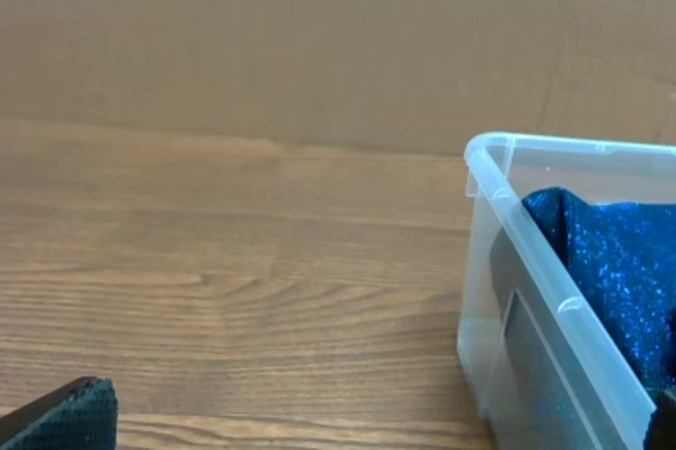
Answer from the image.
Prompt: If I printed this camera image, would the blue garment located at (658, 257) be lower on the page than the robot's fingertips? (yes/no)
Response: no

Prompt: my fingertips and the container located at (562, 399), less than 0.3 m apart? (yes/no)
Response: yes

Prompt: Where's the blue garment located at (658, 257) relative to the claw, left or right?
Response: right

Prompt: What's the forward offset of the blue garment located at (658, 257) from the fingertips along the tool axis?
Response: 0.129 m

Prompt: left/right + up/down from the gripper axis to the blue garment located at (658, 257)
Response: right by 0.116 m, down by 0.046 m

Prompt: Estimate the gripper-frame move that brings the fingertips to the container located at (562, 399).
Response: right by 0.066 m, down by 0.077 m, forward by 0.080 m

